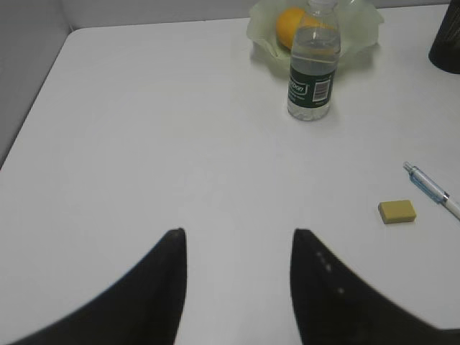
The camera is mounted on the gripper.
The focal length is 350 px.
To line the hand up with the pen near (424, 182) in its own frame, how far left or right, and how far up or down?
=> Right 21.6cm / down 9.3cm
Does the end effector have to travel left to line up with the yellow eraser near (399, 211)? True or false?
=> False
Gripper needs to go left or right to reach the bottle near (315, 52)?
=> Right
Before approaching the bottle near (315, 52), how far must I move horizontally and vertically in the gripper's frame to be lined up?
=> Right 9.5cm / up 4.5cm
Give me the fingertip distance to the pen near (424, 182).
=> ~35.8cm
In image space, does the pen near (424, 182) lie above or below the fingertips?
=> Above
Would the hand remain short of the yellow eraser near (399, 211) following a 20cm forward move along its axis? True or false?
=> True
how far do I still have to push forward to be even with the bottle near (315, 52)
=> ~33.5cm
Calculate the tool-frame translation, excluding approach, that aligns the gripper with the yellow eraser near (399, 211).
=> Right 17.7cm / down 11.1cm
